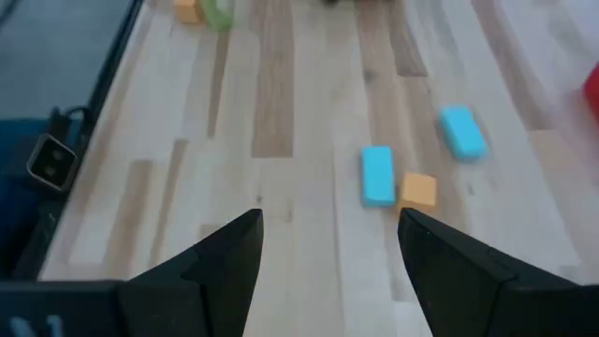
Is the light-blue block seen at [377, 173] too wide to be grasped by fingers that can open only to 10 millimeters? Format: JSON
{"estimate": true}

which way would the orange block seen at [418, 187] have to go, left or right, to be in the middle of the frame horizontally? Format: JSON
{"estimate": "left"}

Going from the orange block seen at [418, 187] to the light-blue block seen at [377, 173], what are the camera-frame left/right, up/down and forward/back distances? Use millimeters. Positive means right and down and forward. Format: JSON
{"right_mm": -32, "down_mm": -13, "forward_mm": 23}

